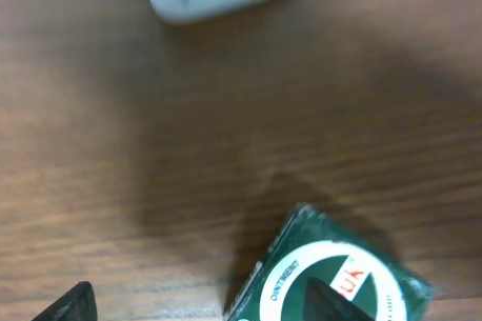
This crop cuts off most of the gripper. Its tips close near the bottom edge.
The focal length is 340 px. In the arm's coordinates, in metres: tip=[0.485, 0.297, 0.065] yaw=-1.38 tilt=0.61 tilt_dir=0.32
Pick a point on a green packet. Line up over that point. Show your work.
Green packet: pixel (316, 251)
Where the gripper would land: (207, 286)
Offset right in the picture ≈ 0.044 m
Offset up in the picture ≈ 0.017 m
Picture right, in the arm's axes = (cos(yaw), sin(yaw)) = (cos(-1.38), sin(-1.38)) = (0.190, -0.982)
Picture up, in the arm's axes = (-sin(yaw), cos(yaw)) = (0.982, 0.190)
Move = offset right · picture right + offset up · picture up = 0.044 · (0.190, -0.982) + 0.017 · (0.982, 0.190) = (0.025, -0.040) m
New position = tip + move = (0.485, 0.297) + (0.025, -0.040) = (0.510, 0.257) m
Length of the move = √(0.025² + (-0.040)²) = 0.047 m
Lined up before the move (within 0.02 m)? 0.047 ≥ 0.02, so no
